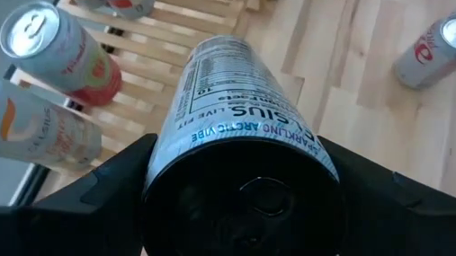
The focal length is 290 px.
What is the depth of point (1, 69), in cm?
163.3
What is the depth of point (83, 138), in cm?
28.8
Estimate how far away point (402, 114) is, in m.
0.454
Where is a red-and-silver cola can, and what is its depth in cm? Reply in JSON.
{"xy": [53, 49], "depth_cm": 23.5}
